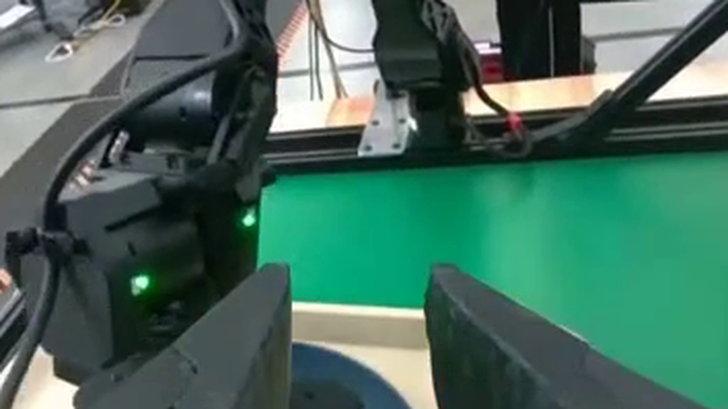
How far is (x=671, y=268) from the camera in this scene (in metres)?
0.53

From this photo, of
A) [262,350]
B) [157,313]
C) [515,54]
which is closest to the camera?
[262,350]

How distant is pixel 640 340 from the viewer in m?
0.48

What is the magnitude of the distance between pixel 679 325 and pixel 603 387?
46.5 centimetres

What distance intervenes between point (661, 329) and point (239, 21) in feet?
1.17

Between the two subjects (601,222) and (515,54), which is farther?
(515,54)

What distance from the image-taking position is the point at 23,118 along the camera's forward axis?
10.248 feet

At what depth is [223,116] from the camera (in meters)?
0.33

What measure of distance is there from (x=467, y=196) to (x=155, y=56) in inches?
14.67

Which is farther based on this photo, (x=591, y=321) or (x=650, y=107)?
(x=650, y=107)

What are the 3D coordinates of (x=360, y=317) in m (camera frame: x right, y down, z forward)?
(-0.004, 0.086, 0.514)

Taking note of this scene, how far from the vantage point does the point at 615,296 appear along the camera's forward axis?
0.52m

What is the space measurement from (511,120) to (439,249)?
182 millimetres

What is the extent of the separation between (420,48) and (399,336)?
0.859ft

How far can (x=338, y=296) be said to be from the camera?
56.5 centimetres

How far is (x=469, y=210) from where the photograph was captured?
62.9 cm

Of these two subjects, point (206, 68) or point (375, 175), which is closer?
point (206, 68)

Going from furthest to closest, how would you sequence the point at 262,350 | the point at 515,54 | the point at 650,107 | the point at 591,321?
the point at 515,54, the point at 650,107, the point at 591,321, the point at 262,350

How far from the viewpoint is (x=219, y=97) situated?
0.33 m

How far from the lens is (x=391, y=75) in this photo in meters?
0.64

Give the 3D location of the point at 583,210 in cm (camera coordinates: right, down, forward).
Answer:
(18.9, 0.5, 60.3)

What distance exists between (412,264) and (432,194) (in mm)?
101

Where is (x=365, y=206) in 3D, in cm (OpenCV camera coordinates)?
(-0.1, 0.1, 66.2)
